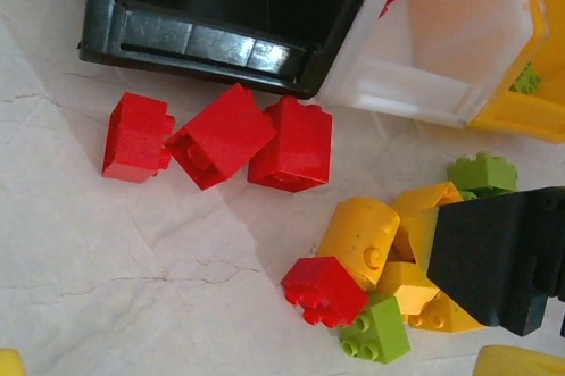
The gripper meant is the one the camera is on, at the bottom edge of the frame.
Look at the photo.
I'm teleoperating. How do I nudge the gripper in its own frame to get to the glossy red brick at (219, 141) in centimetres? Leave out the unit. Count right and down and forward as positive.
[-1.2, -0.7, 12.9]
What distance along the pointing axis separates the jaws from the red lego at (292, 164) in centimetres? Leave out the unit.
14.0
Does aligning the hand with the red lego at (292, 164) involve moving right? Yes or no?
yes
